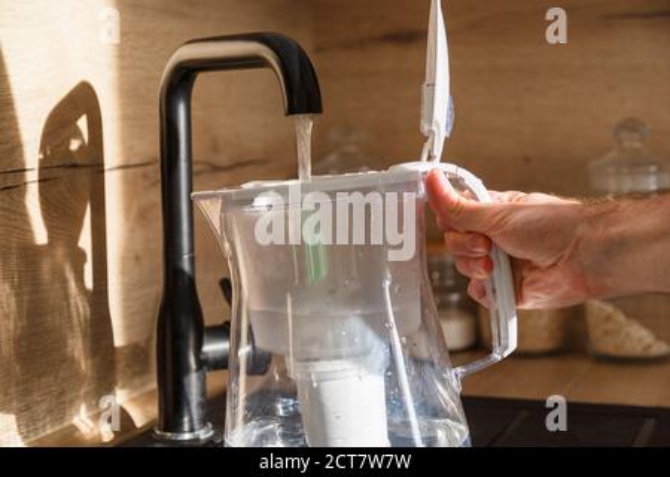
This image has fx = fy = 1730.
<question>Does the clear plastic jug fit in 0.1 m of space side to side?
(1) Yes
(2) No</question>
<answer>2</answer>
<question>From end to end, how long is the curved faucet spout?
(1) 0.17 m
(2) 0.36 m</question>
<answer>2</answer>
